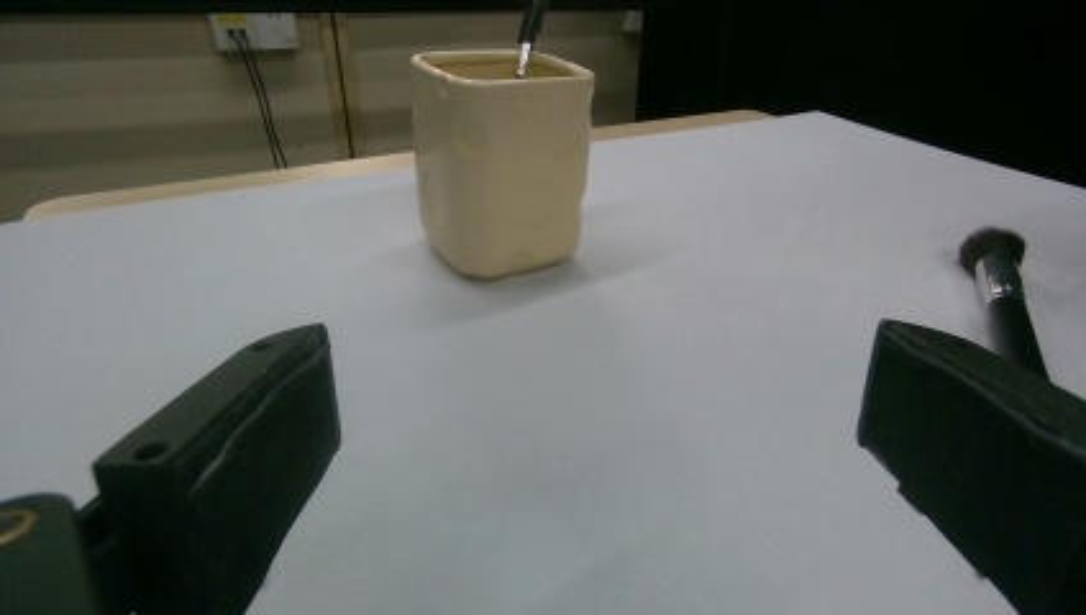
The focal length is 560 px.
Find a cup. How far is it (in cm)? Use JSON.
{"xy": [503, 126], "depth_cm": 26.6}
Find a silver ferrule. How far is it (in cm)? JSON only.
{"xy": [997, 272], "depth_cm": 32.5}
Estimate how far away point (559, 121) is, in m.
0.28
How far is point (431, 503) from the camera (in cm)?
19.3
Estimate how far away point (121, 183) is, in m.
1.22
